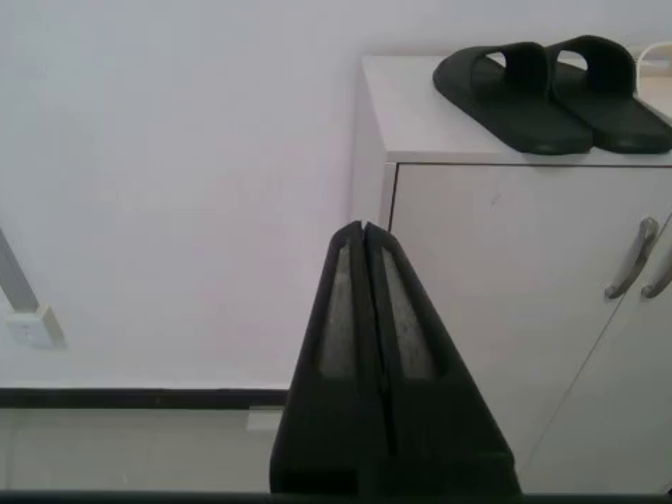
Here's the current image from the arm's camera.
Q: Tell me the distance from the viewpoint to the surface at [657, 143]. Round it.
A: 28 centimeters
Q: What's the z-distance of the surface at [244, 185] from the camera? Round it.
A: 52 centimeters
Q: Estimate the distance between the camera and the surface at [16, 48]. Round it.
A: 42 centimeters
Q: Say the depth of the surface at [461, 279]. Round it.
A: 33 centimeters
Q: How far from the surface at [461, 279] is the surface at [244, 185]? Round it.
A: 29 centimeters
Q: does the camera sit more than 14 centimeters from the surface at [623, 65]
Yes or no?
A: yes
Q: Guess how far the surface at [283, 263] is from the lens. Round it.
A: 59 centimeters
